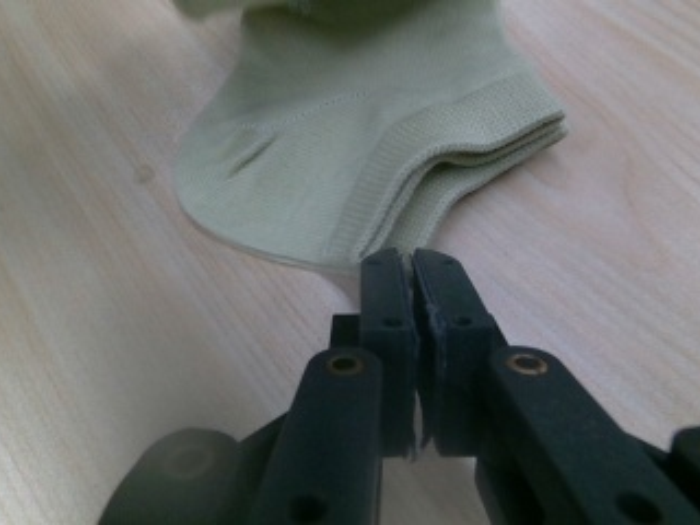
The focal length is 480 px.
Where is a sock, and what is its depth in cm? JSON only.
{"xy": [379, 106], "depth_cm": 12.9}
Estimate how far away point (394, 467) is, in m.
0.101
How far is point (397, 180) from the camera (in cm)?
10.6
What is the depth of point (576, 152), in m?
0.129
